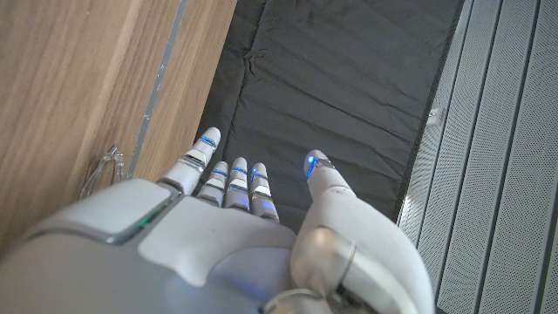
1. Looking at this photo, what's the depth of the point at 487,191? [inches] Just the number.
44.3
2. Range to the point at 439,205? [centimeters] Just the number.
135.5
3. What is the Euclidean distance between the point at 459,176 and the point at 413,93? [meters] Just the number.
0.880
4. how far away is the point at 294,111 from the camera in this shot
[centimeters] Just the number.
68.7
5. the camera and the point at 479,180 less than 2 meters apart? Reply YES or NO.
YES
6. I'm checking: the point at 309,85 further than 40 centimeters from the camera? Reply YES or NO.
YES
